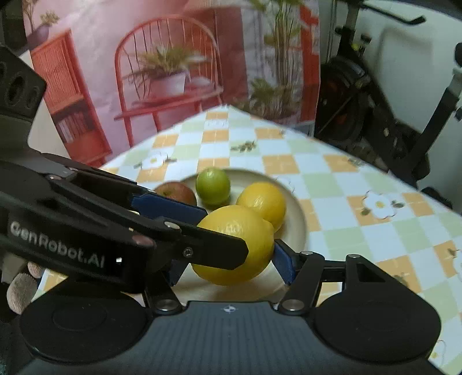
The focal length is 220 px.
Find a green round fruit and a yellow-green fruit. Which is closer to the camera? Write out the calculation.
Green round fruit: at (212, 181), depth: about 25.6 cm
Yellow-green fruit: at (265, 198), depth: about 21.2 cm
Depths: 21.2 < 25.6
Answer: yellow-green fruit
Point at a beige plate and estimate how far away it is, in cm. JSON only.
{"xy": [267, 285], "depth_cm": 17.8}
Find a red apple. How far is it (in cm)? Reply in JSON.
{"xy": [175, 190], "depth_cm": 23.0}
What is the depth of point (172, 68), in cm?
69.6
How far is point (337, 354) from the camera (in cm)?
3.4
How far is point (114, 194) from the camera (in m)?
0.138
